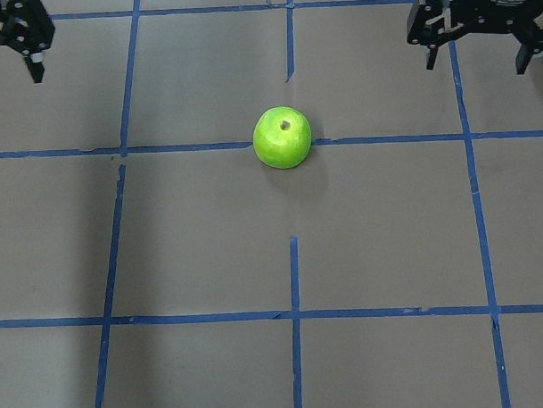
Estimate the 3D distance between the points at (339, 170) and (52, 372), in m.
0.45
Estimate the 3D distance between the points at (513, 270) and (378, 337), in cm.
19.4
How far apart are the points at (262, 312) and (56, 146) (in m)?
0.39
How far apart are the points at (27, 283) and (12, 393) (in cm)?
13.6
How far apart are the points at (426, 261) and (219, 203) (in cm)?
28.6
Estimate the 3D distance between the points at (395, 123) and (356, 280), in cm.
23.2
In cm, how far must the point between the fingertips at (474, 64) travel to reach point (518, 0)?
14.1
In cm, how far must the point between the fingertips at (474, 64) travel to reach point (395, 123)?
23.8
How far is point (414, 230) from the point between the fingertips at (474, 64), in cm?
26.0
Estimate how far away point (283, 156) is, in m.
0.83
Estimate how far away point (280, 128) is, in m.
0.83
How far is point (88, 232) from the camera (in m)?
0.85
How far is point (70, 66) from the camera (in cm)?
95.6
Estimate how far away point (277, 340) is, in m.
0.77
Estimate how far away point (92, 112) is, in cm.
92.0
